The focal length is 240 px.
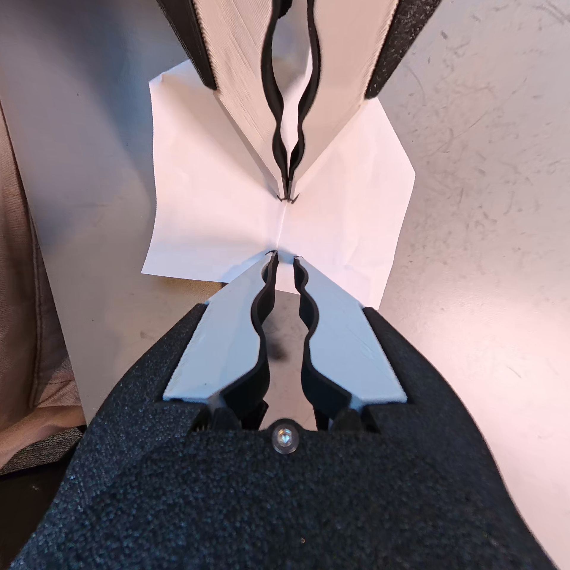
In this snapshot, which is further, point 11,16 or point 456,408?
point 11,16

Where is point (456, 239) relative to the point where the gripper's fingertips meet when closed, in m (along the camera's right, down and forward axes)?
(0.113, -0.016, 0.005)

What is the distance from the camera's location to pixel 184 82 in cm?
14.1

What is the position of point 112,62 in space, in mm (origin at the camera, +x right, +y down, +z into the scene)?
(-99, -128, 138)

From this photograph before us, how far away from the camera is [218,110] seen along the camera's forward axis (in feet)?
0.469

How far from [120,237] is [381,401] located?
0.164 metres

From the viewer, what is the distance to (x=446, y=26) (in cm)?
14.4

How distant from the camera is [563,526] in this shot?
183mm

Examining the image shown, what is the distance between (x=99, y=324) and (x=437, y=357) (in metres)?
0.225

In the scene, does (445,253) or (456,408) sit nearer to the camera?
(456,408)

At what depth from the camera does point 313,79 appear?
3.58 inches

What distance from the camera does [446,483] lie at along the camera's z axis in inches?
1.79

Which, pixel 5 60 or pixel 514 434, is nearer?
pixel 5 60

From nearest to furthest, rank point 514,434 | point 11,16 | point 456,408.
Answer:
1. point 456,408
2. point 11,16
3. point 514,434

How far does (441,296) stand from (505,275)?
0.150 feet

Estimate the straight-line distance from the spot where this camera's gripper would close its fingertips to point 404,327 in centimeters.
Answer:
9.3

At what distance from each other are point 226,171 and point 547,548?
36.4 cm

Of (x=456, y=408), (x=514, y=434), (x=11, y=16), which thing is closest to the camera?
(x=456, y=408)

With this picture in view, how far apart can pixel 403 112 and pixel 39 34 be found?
8.47 inches

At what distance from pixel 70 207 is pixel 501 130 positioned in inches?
10.72

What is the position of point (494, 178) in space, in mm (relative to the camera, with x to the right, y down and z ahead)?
(135, -69, 155)

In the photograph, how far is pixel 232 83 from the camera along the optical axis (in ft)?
0.292

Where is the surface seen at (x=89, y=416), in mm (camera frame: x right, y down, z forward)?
(-129, 87, 158)

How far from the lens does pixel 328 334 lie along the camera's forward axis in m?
0.083

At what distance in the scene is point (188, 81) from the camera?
0.141m

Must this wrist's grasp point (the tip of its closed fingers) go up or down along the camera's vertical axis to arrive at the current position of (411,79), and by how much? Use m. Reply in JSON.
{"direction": "up", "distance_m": 0.111}

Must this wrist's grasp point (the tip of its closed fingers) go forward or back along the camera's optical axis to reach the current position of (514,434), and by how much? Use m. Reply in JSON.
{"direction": "forward", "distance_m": 0.021}
